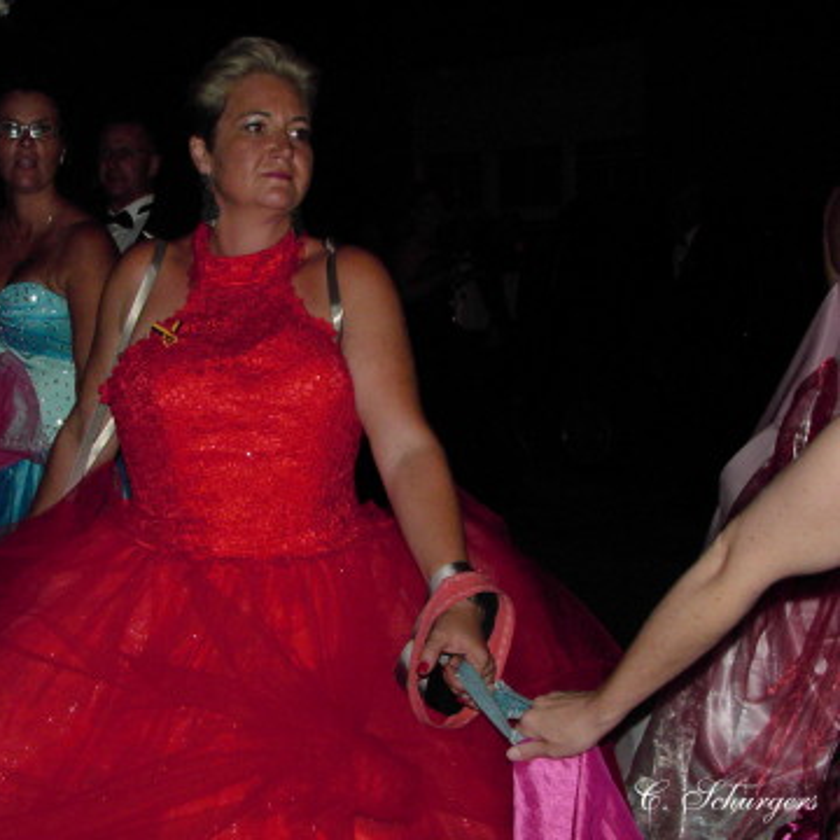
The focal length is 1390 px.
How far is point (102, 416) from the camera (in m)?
1.95
